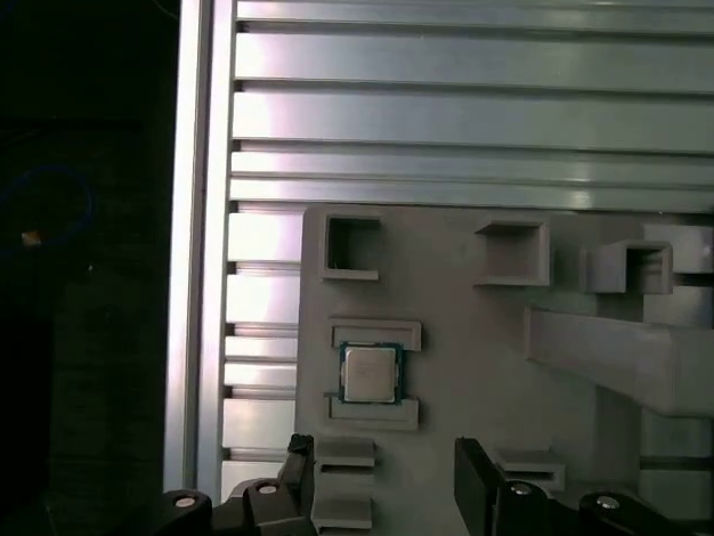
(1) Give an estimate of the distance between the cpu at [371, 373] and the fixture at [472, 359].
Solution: 6.6 centimetres
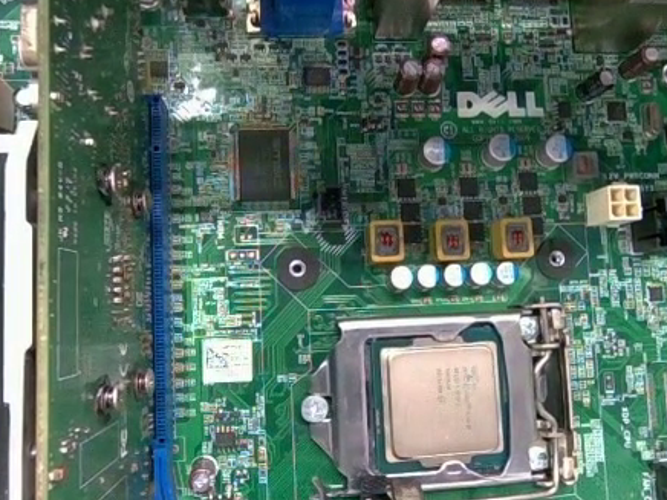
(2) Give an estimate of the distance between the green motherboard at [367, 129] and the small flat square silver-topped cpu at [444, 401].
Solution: 7.8 centimetres
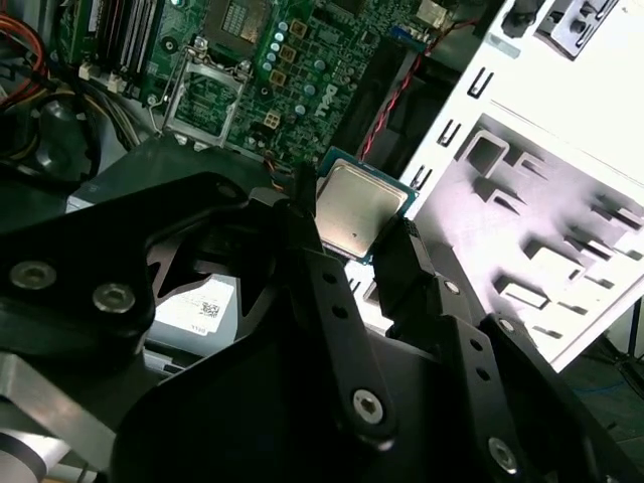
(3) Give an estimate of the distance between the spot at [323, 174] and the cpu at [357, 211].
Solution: 2.1 centimetres
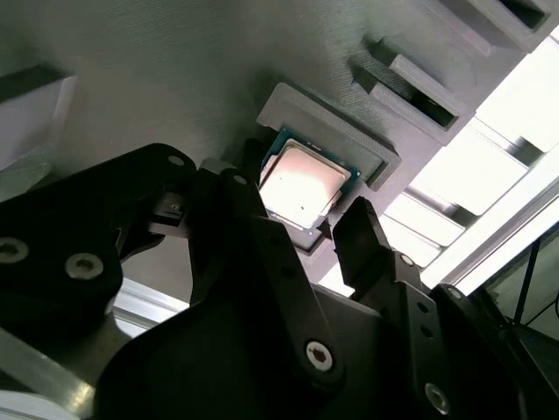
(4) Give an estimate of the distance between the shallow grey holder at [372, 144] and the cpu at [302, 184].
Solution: 3.2 centimetres
